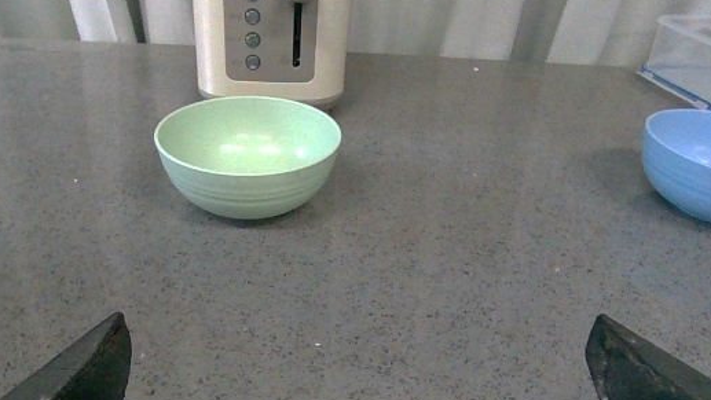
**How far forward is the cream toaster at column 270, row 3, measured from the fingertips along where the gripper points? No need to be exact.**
44 centimeters.

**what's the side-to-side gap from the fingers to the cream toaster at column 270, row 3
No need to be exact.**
4 centimeters to the left.

